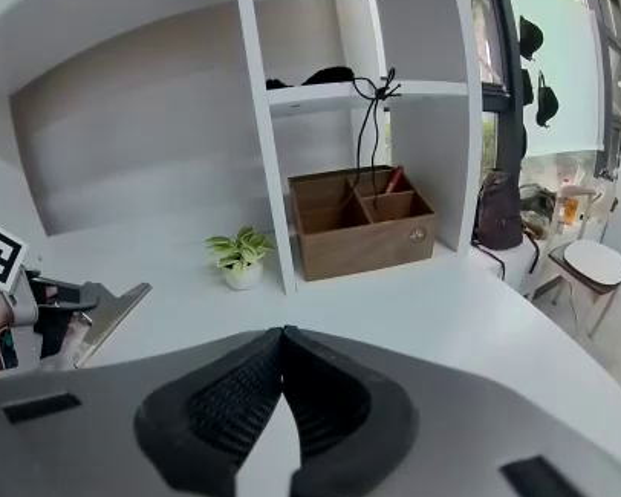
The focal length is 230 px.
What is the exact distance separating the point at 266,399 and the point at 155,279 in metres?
0.383

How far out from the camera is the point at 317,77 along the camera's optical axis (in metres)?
0.226

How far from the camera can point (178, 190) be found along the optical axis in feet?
1.721

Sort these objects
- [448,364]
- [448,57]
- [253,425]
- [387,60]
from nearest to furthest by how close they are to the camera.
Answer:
[253,425] < [448,364] < [448,57] < [387,60]

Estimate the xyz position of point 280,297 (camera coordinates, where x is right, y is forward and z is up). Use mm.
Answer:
(-40, 313, -67)

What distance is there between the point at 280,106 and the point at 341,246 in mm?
185

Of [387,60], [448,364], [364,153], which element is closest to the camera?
[448,364]

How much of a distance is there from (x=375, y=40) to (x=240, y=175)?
47.5cm

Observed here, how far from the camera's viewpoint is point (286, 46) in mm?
409

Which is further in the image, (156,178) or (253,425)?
(156,178)

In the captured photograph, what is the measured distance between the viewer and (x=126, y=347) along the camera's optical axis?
0.773ft

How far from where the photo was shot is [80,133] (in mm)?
391

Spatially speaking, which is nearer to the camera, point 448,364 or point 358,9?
point 448,364

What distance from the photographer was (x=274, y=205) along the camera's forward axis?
9.99 inches

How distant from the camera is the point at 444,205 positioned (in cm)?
33.7

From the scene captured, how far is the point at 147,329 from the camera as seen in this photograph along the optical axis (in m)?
0.267

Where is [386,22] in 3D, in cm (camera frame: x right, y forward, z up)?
(15.8, 30.8, 41.9)

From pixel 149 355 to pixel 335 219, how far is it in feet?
1.095

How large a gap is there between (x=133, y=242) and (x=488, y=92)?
1.470 metres

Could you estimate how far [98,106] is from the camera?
37.4 centimetres

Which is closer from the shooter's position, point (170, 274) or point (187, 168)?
point (170, 274)

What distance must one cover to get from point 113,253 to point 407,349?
64.0 centimetres

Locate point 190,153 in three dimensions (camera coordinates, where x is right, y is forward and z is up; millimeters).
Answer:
(-295, 489, 229)
